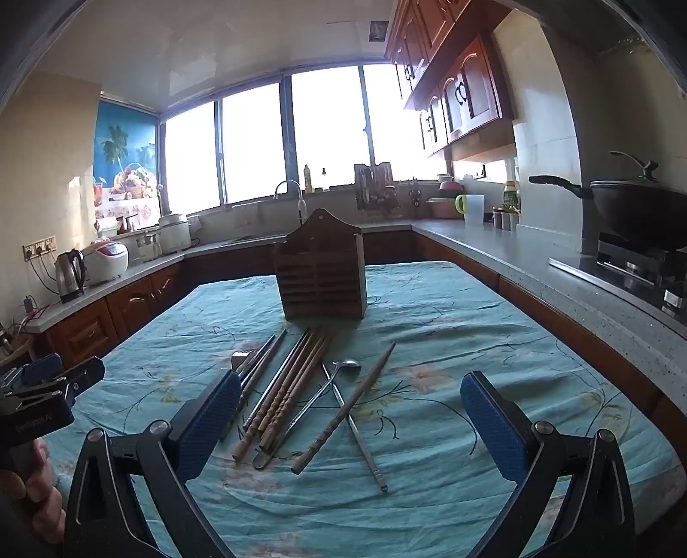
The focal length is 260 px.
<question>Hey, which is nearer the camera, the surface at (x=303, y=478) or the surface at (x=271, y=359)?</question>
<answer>surface at (x=303, y=478)</answer>
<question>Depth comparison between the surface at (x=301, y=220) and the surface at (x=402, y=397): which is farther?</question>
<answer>surface at (x=301, y=220)</answer>
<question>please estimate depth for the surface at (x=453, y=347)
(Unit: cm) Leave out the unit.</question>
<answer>31.5</answer>
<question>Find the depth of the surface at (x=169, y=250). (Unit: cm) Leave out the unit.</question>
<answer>164.0</answer>
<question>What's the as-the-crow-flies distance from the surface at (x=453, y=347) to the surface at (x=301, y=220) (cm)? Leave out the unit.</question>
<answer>164.3</answer>
